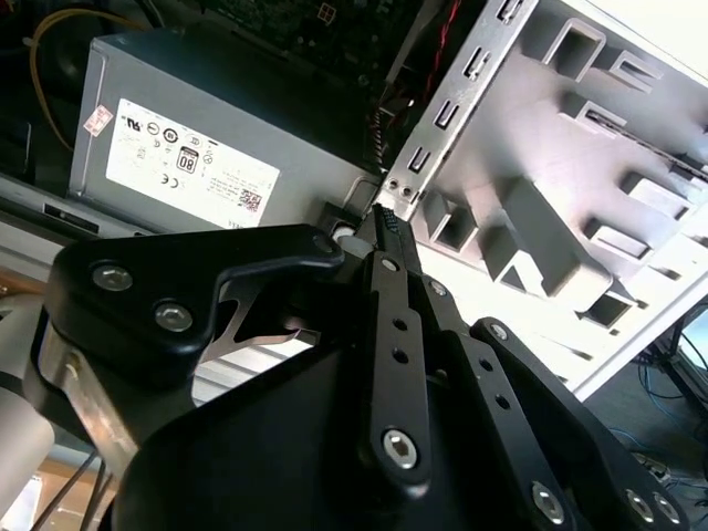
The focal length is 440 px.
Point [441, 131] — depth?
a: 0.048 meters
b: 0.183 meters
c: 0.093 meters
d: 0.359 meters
b
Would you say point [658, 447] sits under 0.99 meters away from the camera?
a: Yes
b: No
b
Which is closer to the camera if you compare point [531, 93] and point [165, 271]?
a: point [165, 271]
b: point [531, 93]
a
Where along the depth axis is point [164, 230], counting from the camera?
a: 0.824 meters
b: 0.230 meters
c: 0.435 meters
b
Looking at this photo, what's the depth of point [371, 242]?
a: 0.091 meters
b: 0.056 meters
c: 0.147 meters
c
